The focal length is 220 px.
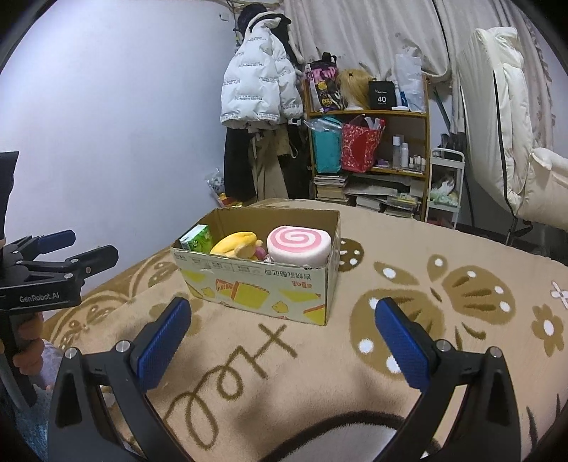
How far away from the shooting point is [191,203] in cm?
134.3

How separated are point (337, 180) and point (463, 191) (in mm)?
847

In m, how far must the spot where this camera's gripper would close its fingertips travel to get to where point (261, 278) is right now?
0.148

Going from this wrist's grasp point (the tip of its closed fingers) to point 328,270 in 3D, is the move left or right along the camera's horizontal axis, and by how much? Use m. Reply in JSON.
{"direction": "right", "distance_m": 0.050}

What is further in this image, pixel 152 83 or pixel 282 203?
pixel 152 83

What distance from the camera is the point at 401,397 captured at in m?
0.172

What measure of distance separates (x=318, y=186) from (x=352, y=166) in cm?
26.3

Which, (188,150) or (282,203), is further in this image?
(188,150)

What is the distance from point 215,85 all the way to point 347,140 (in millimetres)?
997

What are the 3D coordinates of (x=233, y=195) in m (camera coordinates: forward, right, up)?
(1.333, -0.311, 0.252)

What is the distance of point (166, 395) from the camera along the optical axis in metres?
0.196

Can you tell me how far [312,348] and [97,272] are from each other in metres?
0.260

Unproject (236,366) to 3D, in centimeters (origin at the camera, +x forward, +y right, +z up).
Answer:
(24.5, -6.1, -17.1)

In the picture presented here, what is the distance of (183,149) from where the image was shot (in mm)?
1198

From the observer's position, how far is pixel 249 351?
0.266m

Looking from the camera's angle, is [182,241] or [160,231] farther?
[160,231]

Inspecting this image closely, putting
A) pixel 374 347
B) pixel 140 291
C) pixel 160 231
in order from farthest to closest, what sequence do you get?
pixel 160 231 > pixel 140 291 > pixel 374 347

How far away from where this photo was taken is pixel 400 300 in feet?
0.989

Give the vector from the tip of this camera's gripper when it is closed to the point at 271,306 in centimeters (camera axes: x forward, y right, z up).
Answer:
(17.3, -1.8, -6.4)

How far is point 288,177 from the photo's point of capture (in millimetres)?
1377

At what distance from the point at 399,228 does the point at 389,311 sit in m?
0.486

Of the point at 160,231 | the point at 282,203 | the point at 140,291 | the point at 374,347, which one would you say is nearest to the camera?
the point at 374,347

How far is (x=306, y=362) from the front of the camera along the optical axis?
0.243 meters

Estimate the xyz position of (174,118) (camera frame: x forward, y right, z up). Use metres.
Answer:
(1.095, -0.671, 0.721)

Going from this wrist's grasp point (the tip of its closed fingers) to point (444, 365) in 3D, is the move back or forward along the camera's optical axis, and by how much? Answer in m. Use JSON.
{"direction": "back", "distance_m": 0.078}

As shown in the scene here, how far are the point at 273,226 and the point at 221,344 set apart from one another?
0.223 metres

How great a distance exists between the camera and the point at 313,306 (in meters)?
0.274
